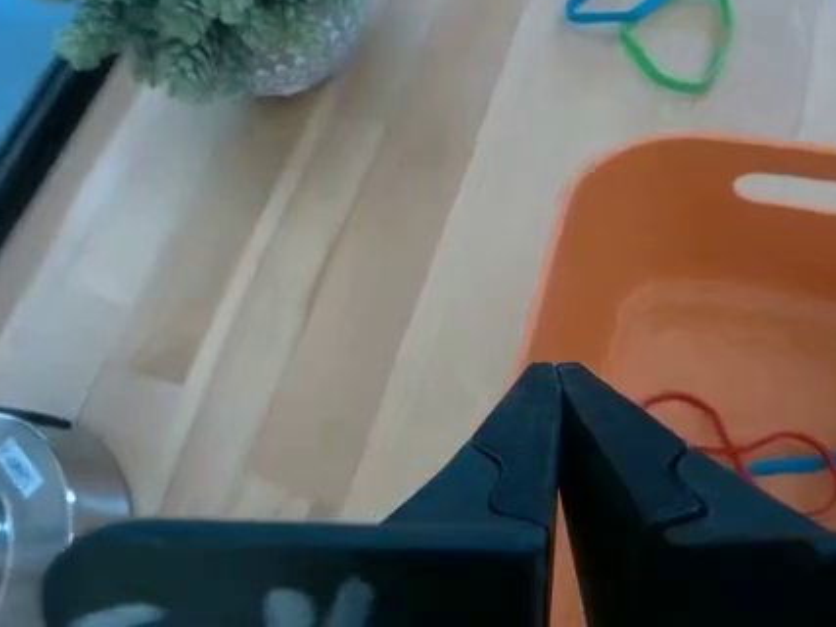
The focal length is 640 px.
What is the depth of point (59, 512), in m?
0.236
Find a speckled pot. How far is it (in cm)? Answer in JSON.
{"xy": [294, 71], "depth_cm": 30.3}
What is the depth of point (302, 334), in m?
0.279
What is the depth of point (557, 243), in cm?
18.3
